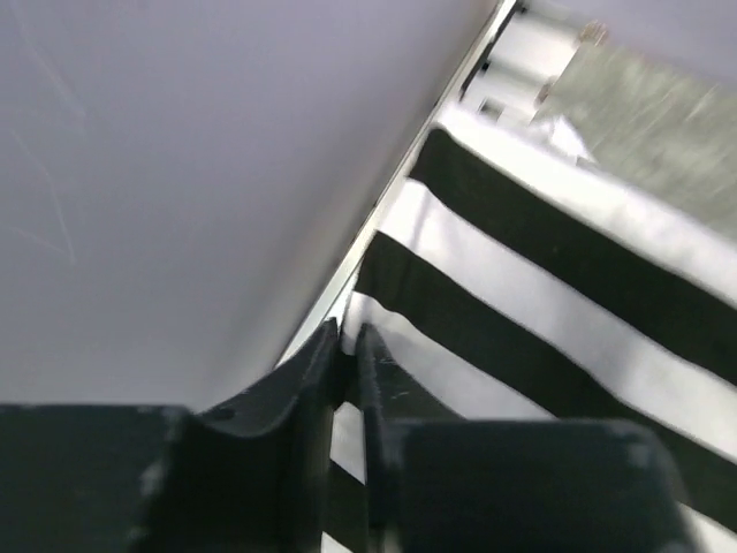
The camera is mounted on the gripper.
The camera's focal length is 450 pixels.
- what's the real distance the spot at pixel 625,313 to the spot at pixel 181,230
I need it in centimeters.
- Roughly 13.1 cm.
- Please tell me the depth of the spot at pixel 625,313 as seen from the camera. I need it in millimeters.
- It's roughly 130 mm from the lens.
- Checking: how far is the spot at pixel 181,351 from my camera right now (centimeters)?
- That's 16.0 cm.
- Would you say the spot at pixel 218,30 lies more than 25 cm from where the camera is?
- no
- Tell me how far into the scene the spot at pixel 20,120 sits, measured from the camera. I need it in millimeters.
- Its depth is about 82 mm.
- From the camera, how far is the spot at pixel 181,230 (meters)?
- Close to 0.129 m.
